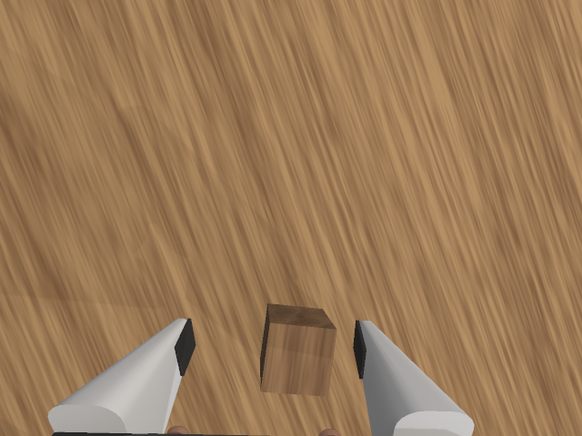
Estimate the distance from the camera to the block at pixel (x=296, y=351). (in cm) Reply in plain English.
Around 11.5 cm.

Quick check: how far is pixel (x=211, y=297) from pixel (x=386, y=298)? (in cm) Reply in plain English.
Estimated: 8.2 cm.

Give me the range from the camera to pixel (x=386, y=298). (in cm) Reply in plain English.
Close to 14.6 cm.

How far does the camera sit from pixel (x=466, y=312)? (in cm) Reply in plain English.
I'd say 15.0 cm.

